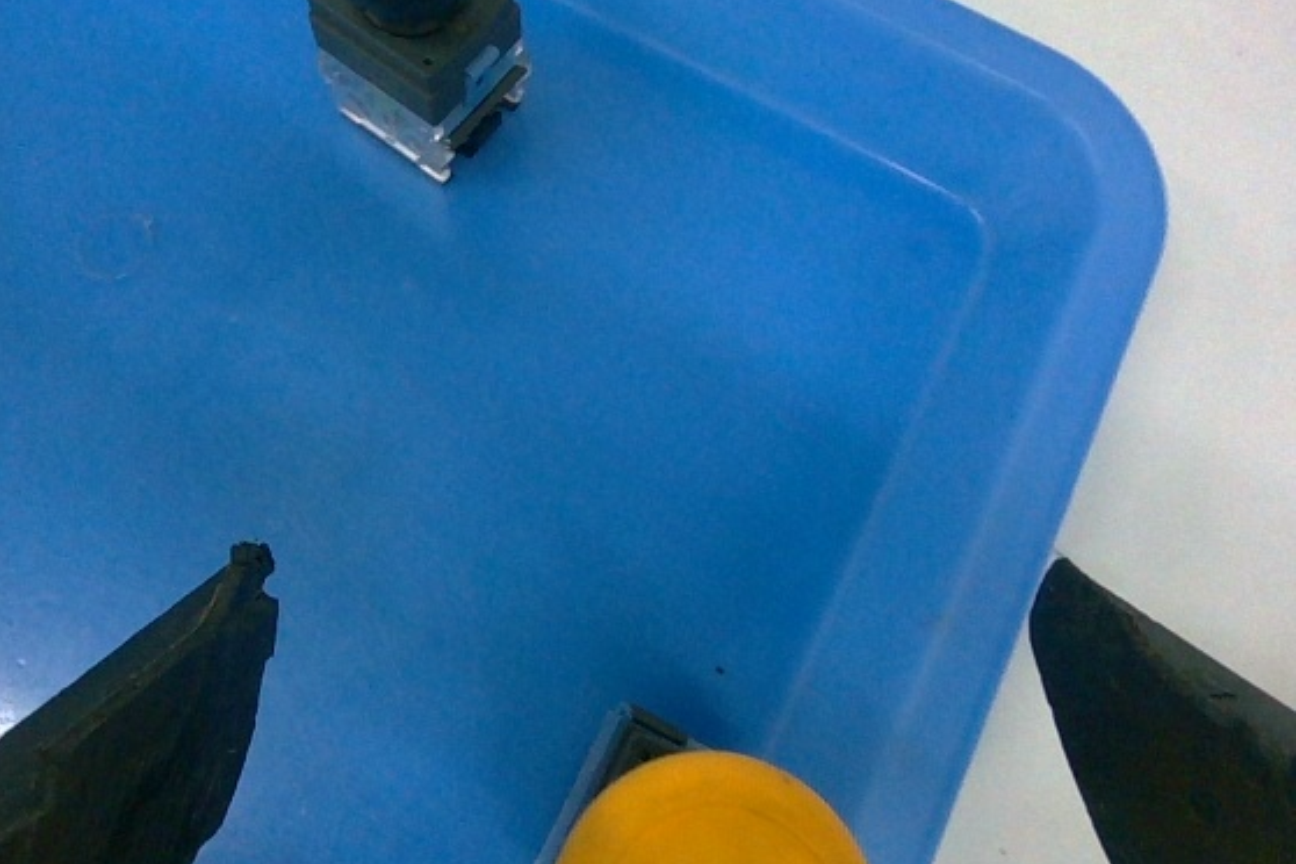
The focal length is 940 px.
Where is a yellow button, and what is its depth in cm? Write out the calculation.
Pixel: (700, 837)
Endpoints: (570, 834), (851, 834)
Span in the image = 851 - 570 = 281 px
Real span ≈ 3.2 cm
Depth = focal length · real span / span in the image = 940 · 3.2 / 281 = 10.7 cm
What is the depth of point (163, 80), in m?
0.22
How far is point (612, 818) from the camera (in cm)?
10.5
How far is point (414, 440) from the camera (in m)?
0.19
